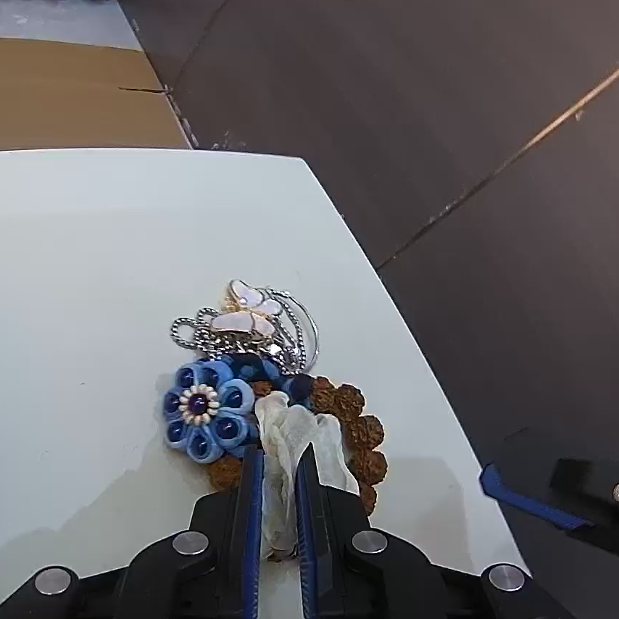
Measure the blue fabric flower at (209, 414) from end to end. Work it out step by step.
Physical size ≈ 3.8 cm
Edges: (202, 361), (215, 459)
Apparent size = √((215 - 202)² + (459 - 361)²) = 99 px
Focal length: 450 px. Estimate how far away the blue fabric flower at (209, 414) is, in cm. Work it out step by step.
Depth = focal length · physical size / apparent size = 450 · 3.8 / 99 = 17.3 cm
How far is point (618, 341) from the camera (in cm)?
45.7
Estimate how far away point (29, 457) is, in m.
0.138
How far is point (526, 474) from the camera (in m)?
0.111
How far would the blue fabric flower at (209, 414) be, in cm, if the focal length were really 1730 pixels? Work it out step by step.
Depth = focal length · physical size / apparent size = 1730 · 3.8 / 99 = 66.4 cm
